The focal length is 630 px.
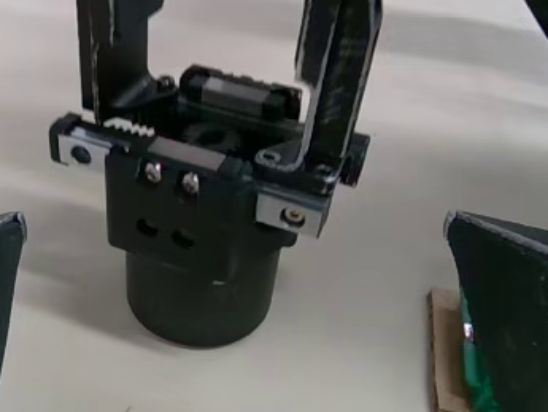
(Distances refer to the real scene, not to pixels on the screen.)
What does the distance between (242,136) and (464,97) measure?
0.20m

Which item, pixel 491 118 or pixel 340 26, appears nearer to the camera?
pixel 340 26

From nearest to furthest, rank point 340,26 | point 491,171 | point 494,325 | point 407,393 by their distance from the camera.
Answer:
1. point 494,325
2. point 340,26
3. point 407,393
4. point 491,171

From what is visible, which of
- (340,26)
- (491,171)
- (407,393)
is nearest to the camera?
(340,26)

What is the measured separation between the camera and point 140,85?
0.17 meters

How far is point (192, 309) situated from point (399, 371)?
65mm

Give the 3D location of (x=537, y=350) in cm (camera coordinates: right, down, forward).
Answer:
(3.2, 1.8, 8.2)

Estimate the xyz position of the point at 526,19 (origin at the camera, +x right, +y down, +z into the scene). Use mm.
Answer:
(166, -124, 439)

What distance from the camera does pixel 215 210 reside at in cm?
14.9

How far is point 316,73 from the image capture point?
0.14 m

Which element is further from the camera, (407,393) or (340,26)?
(407,393)

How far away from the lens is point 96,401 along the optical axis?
0.552 feet

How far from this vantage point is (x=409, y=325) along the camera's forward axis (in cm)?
21.1

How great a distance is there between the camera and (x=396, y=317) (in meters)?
0.21

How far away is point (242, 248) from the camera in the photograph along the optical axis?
0.16m

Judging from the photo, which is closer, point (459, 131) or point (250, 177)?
point (250, 177)

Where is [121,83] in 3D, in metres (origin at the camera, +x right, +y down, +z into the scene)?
(-0.042, -0.034, 0.167)

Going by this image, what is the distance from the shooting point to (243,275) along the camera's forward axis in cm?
17.4

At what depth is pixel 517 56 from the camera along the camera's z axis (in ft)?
1.28

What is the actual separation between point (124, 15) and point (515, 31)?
33.9cm

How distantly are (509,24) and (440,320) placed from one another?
0.29 meters

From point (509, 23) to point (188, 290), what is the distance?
34.2cm

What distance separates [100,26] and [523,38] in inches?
13.23
